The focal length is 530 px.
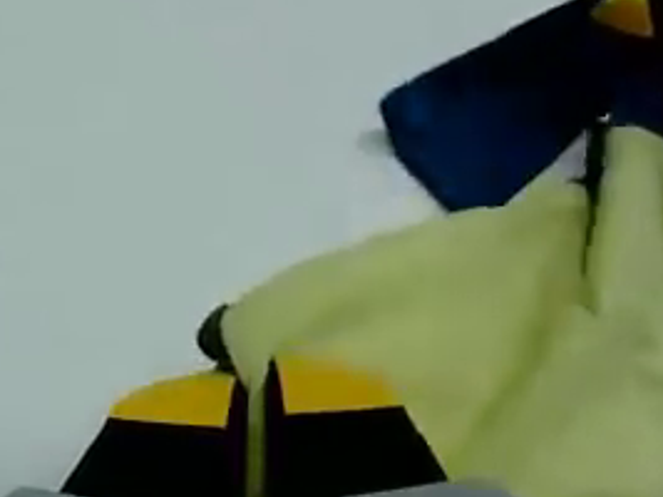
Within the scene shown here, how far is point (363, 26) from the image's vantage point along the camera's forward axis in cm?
32.7

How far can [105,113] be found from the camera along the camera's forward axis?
0.23 m

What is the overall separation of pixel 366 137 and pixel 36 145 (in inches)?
6.54

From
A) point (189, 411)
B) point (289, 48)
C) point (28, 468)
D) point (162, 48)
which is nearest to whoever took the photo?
point (189, 411)

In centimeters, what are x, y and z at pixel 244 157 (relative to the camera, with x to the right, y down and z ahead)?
(-4.1, -4.2, 24.3)

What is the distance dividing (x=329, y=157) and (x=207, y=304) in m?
0.10

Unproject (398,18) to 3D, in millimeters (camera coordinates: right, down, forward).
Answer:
(51, -158, 345)

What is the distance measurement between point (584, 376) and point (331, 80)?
20.6cm

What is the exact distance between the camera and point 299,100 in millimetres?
274

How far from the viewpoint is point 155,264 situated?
20.3 cm

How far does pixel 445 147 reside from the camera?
27.2 centimetres

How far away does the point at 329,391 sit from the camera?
0.10 meters

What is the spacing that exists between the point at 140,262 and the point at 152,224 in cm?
1.9

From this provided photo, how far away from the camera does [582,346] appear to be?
19.7cm

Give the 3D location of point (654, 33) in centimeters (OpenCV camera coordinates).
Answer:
(19.9, -11.0, 25.3)

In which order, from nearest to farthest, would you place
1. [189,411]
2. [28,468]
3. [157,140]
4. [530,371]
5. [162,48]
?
1. [189,411]
2. [28,468]
3. [530,371]
4. [157,140]
5. [162,48]

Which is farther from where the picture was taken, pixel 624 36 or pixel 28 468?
pixel 624 36

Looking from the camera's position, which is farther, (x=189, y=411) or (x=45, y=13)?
(x=45, y=13)

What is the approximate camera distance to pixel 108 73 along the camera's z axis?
9.63 inches

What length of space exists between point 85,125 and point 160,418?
0.18 meters

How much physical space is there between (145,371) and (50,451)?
0.05 metres

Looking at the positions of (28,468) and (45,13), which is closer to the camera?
(28,468)

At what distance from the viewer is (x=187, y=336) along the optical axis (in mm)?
192
